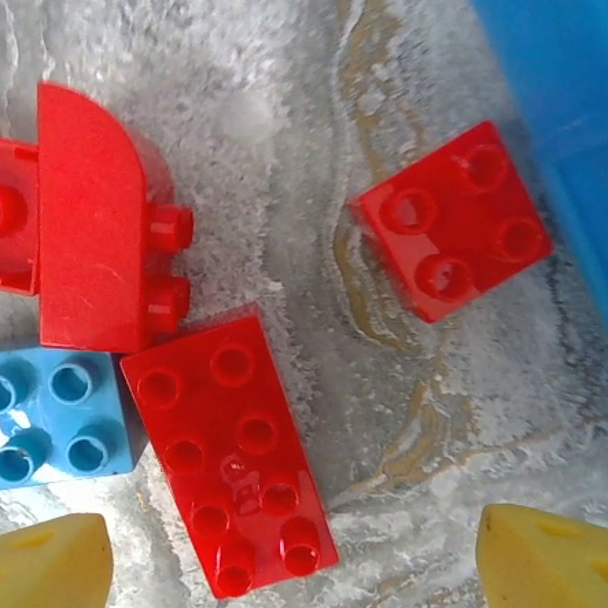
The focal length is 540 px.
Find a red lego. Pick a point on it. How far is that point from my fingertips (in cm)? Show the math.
Where the fingertips would meet: pixel (293, 532), depth ≈ 9.3 cm
Red lego: pixel (454, 225), depth ≈ 11.1 cm
Ahead = object depth - fingertip depth = 11.1 - 9.3 = 1.8 cm
Right of the fingertips ≈ 3.4 cm
Down from the fingertips ≈ -5.7 cm
Total distance = √(ahead² + right² + down²) = √(1.8² + 3.4² + (-5.7)²) = 6.9 cm
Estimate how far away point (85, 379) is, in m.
0.115
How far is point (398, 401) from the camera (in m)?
0.139
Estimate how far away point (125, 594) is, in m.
0.147
